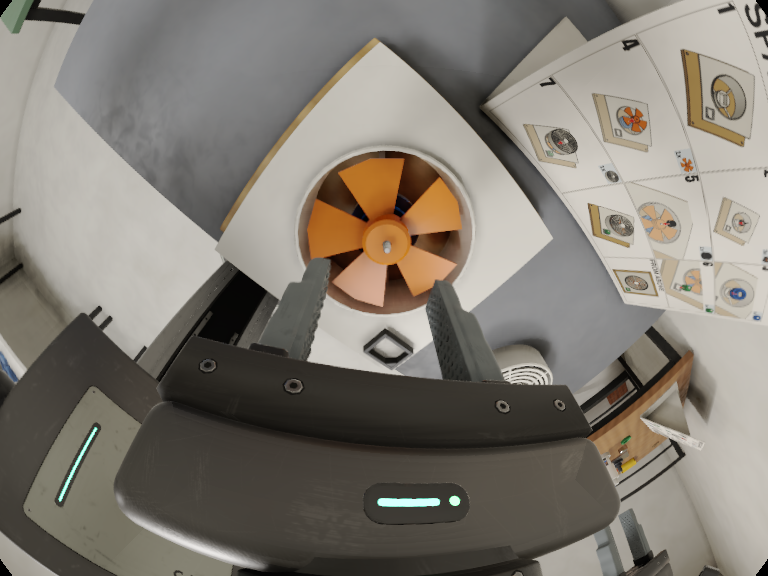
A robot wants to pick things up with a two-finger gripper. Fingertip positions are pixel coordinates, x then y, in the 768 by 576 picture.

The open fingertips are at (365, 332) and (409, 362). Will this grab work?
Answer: Yes

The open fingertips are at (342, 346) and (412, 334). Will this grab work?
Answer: No

